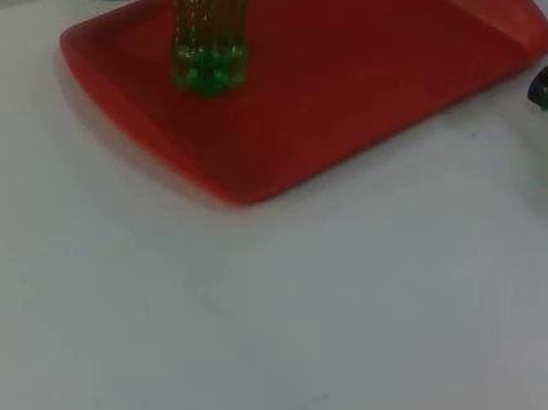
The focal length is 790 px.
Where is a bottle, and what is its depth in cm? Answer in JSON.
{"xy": [209, 53], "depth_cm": 61.0}
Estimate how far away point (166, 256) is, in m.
0.54
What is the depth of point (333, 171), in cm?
58.7
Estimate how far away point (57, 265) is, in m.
0.53
